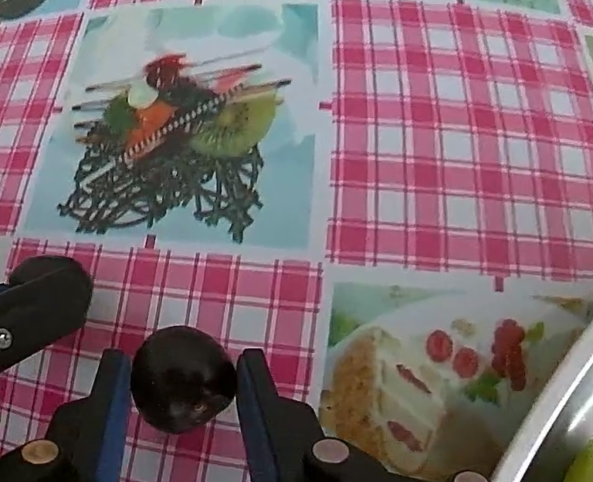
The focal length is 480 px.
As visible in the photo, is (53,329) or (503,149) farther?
(503,149)

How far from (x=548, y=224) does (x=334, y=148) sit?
8.5 cm

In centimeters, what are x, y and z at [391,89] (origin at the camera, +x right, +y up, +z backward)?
(3.9, 5.8, -17.7)

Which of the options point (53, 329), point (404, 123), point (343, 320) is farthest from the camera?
point (404, 123)

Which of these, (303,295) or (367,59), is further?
(367,59)

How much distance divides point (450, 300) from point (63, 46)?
0.672ft

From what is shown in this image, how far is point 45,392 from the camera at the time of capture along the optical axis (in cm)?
14.4

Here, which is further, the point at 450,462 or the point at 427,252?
the point at 427,252

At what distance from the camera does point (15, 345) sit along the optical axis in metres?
0.099

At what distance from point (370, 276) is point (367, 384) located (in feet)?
0.112

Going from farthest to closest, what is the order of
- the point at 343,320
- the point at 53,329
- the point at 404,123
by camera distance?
the point at 404,123, the point at 343,320, the point at 53,329

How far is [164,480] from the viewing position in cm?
13.4

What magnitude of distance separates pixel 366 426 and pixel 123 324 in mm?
88

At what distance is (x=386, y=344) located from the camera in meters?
0.147

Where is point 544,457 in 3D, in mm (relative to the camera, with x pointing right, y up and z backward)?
(82, -65, -123)

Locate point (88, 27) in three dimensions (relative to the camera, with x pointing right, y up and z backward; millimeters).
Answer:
(-98, 108, -201)

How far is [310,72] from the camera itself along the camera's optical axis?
18.3cm

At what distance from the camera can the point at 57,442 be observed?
74 mm

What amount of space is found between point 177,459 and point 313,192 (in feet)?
0.330

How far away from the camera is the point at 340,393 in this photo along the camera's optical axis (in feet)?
0.467

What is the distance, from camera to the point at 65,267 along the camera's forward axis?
128mm

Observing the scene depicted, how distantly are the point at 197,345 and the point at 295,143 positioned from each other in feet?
0.285

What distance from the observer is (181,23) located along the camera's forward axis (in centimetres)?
19.5
